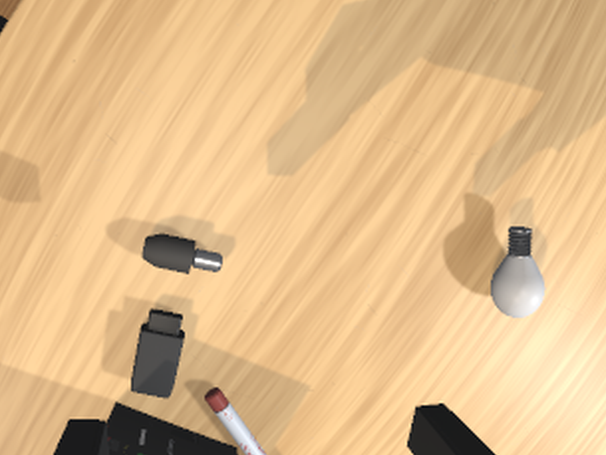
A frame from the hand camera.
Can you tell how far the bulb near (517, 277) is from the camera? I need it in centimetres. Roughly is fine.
Depth: 24 centimetres.
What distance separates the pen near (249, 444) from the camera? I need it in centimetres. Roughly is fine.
It's about 24 centimetres away.
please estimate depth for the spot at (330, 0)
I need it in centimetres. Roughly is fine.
Around 23 centimetres.
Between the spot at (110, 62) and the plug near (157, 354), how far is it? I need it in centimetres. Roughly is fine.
roughly 14 centimetres
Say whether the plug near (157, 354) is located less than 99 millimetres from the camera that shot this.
No.
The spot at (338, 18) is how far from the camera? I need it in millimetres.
229 millimetres from the camera.
